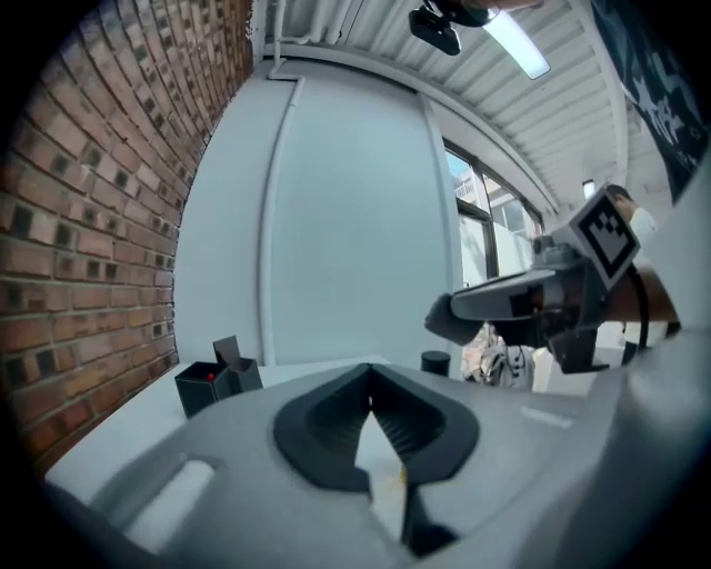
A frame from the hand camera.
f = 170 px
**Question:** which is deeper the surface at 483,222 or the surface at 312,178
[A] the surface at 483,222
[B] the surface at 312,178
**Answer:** A

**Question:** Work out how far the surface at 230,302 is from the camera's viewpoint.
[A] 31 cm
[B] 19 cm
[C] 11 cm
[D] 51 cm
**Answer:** D

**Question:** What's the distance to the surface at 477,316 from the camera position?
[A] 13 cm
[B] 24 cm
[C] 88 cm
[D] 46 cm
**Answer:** A

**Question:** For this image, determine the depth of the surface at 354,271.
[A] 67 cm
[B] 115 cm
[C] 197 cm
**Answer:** A

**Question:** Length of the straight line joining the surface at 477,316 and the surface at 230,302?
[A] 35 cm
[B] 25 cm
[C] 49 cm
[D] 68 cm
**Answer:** D

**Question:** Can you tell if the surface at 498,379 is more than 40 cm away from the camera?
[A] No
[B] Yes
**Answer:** B

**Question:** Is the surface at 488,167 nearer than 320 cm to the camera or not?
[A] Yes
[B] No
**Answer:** A

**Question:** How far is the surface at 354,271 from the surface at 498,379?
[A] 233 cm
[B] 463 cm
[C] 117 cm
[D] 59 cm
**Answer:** C

